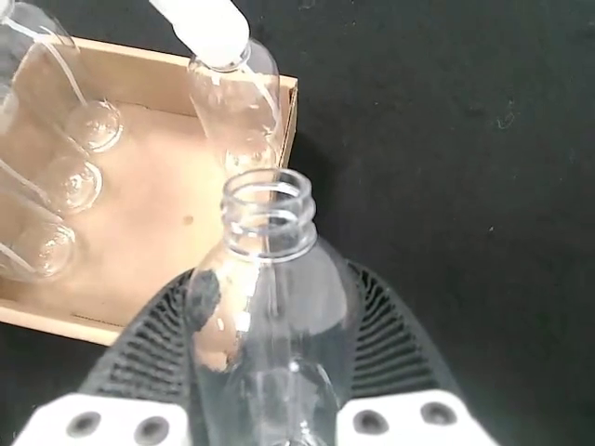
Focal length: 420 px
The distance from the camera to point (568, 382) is 224 millimeters.
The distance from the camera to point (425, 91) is 281 millimeters.
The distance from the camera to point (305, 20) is 301 millimeters.
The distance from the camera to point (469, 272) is 243 millimeters.
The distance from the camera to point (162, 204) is 259 millimeters.
